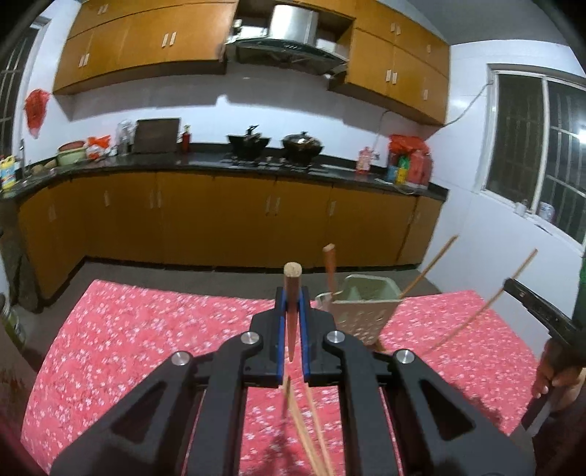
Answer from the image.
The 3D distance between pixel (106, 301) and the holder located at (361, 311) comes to 19.7 inches.
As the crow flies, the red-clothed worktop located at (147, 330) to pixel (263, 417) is 10.1 inches.
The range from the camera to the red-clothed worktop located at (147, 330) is 12.9 inches.
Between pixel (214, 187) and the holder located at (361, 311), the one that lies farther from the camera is pixel (214, 187).
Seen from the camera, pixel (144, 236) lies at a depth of 50.8 inches.
